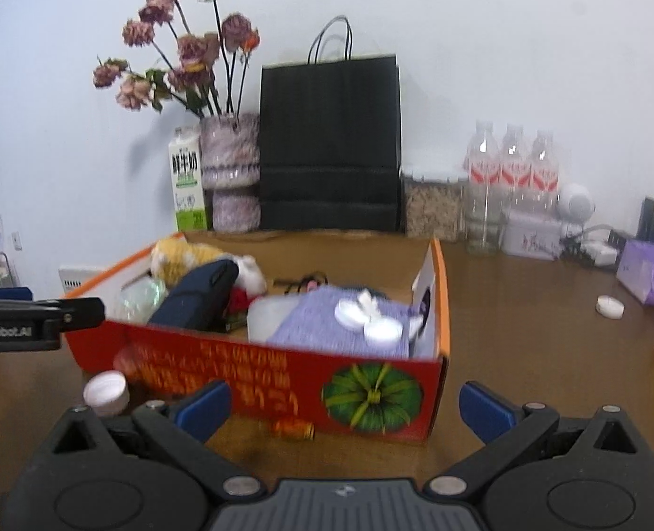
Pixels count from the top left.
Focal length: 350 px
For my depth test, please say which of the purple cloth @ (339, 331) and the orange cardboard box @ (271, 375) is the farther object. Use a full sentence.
Depth comparison of the purple cloth @ (339, 331) and the orange cardboard box @ (271, 375): the farther is the purple cloth.

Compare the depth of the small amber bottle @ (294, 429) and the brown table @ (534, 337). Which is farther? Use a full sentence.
Of the two, the small amber bottle @ (294, 429) and the brown table @ (534, 337), the farther is the brown table.

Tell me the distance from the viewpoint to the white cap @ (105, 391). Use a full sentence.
The scene depth at the white cap @ (105, 391) is 9.1 in.

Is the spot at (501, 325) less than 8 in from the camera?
nope

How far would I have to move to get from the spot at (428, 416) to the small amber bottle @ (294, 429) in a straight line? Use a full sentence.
The actual distance between the spot at (428, 416) and the small amber bottle @ (294, 429) is close to 3.3 in.

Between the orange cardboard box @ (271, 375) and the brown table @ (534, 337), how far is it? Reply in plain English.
Straight-line distance, the brown table @ (534, 337) to the orange cardboard box @ (271, 375): 10.6 in.

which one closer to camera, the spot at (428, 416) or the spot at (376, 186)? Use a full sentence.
Between the spot at (428, 416) and the spot at (376, 186), the lens is nearest to the spot at (428, 416).

